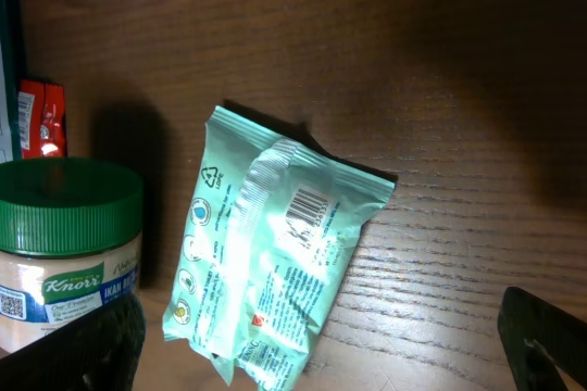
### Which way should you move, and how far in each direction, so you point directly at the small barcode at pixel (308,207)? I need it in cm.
0.3 left, then 0.8 up

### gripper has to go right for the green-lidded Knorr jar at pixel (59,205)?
no

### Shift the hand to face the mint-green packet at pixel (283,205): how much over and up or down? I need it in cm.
1.3 left, then 0.8 up

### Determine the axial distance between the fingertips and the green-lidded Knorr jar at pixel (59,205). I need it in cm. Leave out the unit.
5.8

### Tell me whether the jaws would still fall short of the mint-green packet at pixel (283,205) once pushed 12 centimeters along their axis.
no

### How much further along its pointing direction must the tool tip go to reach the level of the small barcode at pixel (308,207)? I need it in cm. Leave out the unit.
5.3

